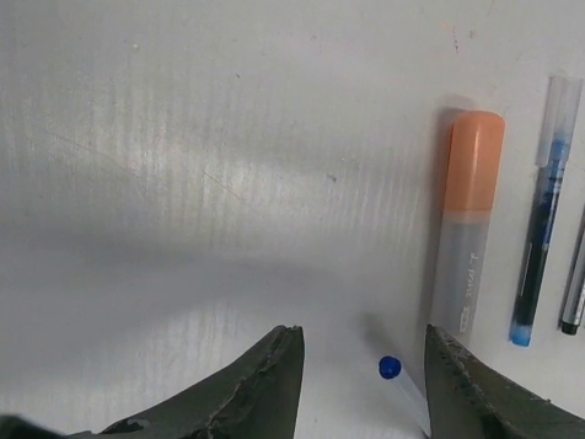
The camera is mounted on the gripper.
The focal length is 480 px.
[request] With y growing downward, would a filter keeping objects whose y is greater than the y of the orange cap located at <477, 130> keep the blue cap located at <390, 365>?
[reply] yes
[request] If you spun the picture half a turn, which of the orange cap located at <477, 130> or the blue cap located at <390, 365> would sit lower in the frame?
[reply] the orange cap
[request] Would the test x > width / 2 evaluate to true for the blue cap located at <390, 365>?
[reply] yes
